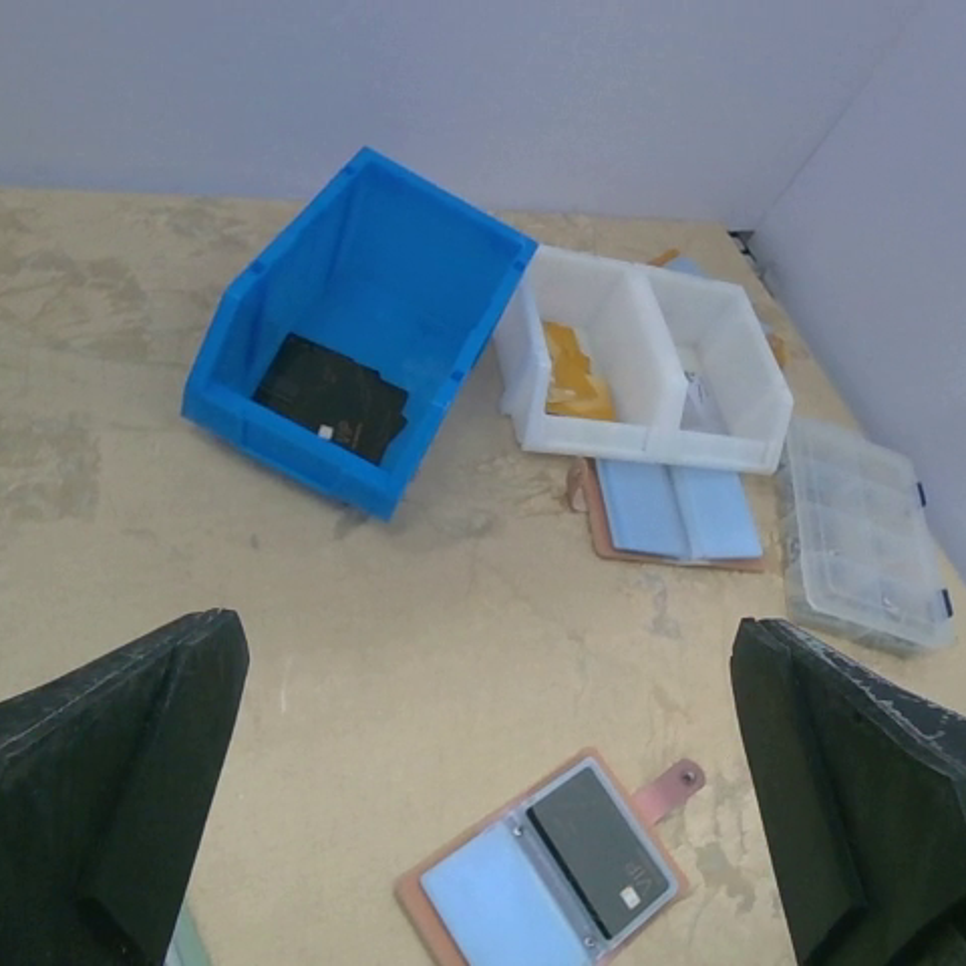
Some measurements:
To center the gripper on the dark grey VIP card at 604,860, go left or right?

Right

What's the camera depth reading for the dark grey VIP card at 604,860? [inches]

20.2 in

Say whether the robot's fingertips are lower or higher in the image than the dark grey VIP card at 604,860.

Higher

